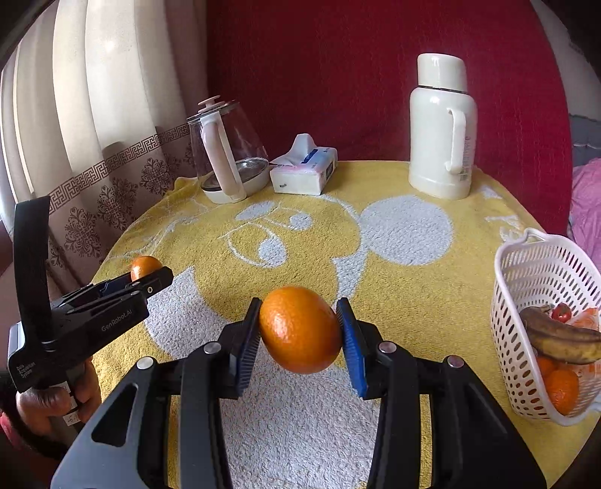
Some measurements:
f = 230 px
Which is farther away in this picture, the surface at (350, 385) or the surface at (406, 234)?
Of the surface at (350, 385) and the surface at (406, 234), the more distant from the viewpoint is the surface at (406, 234).
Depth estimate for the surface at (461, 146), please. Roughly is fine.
The distance between the lens and the surface at (461, 146) is 10 inches.
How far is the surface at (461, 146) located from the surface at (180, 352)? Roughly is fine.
The vector from the surface at (461, 146) to the surface at (180, 352) has a length of 17 inches.
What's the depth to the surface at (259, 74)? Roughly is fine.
The camera sees the surface at (259, 74) at a depth of 31 inches.
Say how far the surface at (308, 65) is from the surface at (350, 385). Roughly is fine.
Measured point to point, the surface at (308, 65) and the surface at (350, 385) are 40 inches apart.
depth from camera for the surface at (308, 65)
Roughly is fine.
The z-distance from the camera to the surface at (308, 65) is 28 inches.
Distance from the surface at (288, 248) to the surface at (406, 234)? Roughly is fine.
Between the surface at (406, 234) and the surface at (288, 248), the distance is 6 inches.
